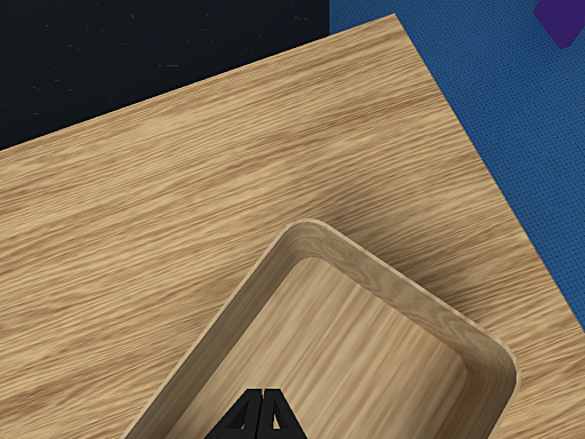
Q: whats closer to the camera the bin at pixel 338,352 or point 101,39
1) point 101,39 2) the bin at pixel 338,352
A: 2
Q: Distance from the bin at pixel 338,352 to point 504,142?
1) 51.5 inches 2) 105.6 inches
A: 1
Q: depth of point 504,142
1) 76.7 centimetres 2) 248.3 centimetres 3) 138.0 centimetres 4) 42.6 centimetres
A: 3
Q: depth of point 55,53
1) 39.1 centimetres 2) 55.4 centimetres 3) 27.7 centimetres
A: 2
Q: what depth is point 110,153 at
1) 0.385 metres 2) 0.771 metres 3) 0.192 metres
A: 1
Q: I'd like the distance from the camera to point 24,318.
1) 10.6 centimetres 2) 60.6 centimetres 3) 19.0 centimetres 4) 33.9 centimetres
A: 4
